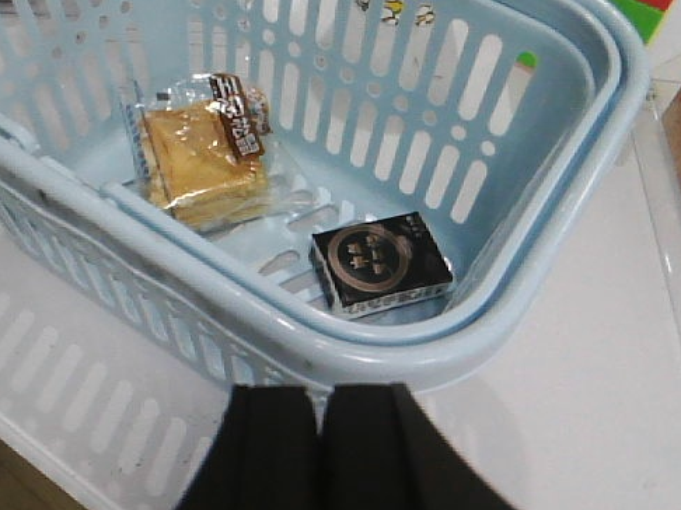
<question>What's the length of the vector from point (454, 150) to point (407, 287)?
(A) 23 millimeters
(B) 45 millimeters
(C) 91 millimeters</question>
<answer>C</answer>
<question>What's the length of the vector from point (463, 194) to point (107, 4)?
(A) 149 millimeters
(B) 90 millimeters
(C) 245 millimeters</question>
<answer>C</answer>
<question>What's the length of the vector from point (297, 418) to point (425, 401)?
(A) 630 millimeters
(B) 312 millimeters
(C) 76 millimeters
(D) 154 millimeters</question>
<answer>B</answer>
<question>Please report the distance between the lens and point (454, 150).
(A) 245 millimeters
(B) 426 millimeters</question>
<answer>B</answer>
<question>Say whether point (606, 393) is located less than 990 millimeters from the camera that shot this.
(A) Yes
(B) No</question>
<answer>A</answer>
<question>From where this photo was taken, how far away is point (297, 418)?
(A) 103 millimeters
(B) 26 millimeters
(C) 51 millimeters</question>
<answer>A</answer>
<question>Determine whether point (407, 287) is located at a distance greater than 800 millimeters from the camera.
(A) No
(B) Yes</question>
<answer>A</answer>
